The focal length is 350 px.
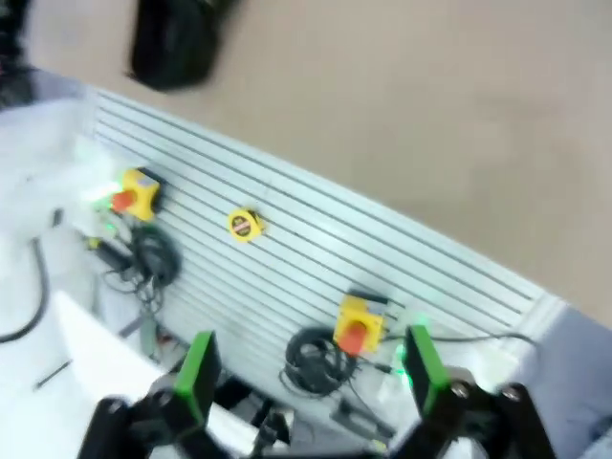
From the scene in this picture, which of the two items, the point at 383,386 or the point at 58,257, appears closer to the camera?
the point at 383,386

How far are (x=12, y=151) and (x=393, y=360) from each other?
1817 mm

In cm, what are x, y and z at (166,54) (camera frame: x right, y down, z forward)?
(-14.2, -18.4, 29.7)

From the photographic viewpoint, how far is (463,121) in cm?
30.2

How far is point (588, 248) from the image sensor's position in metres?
0.291

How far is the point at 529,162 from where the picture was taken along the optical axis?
29.0cm

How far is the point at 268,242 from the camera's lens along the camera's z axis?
24.22 inches

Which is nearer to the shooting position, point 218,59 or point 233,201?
point 218,59

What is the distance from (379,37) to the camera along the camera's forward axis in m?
0.296

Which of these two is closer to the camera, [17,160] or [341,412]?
[341,412]

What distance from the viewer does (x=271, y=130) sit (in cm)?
38.2

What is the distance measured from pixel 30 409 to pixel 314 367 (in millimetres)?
2057

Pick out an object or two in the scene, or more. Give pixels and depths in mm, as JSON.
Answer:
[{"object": "blurred shoe", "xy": [173, 43], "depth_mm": 289}]

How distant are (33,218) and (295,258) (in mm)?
510

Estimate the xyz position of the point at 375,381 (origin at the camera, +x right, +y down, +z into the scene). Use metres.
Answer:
(0.131, 0.279, 0.624)

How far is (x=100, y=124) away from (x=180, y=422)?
2.543 feet

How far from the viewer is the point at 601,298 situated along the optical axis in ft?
0.989

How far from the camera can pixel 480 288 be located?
1.631 ft
